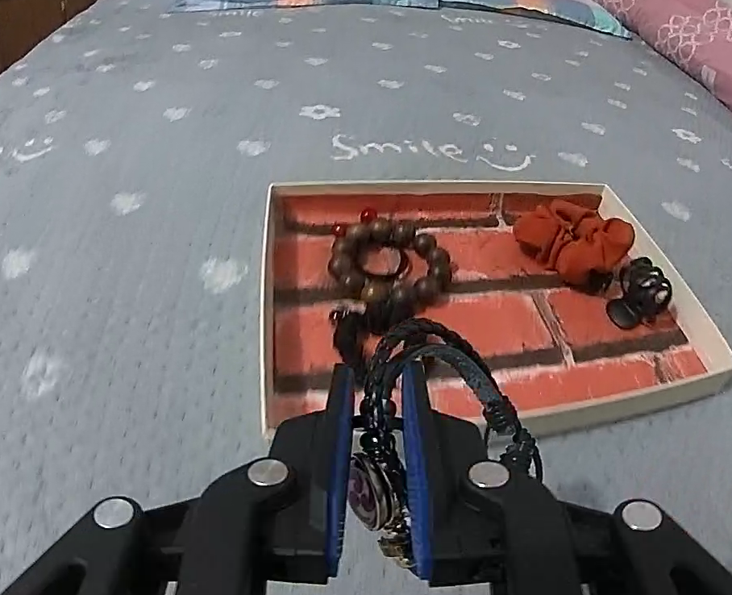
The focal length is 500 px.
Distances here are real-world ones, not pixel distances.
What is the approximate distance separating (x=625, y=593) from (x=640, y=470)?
0.883 feet

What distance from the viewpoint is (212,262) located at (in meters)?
0.395

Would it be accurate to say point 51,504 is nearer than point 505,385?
Yes

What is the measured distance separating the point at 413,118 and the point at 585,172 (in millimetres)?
232

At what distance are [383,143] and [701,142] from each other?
551 mm

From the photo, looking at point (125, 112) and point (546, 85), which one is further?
point (546, 85)

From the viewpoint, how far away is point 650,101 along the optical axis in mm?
784

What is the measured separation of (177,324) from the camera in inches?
13.49

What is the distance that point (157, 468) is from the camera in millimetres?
262

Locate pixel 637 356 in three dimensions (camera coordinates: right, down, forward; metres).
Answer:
(0.206, 0.049, 0.339)

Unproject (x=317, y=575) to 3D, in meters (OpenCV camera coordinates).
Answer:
(-0.007, 0.041, 0.064)

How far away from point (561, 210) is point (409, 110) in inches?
12.59

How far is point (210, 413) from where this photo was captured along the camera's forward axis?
0.963 ft

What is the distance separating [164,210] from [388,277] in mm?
228

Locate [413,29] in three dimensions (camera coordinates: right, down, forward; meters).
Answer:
(0.102, -0.587, 0.982)

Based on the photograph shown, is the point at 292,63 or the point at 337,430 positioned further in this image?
the point at 292,63

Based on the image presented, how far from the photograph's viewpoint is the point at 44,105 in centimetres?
62.7

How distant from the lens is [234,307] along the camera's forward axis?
14.17 inches

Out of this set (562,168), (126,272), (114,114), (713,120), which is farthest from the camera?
(713,120)

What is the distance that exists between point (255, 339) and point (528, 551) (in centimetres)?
29.7

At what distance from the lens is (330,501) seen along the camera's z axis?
0.242 feet

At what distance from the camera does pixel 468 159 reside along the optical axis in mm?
543

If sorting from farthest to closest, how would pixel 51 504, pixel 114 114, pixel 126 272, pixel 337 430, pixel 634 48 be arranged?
1. pixel 634 48
2. pixel 114 114
3. pixel 126 272
4. pixel 51 504
5. pixel 337 430
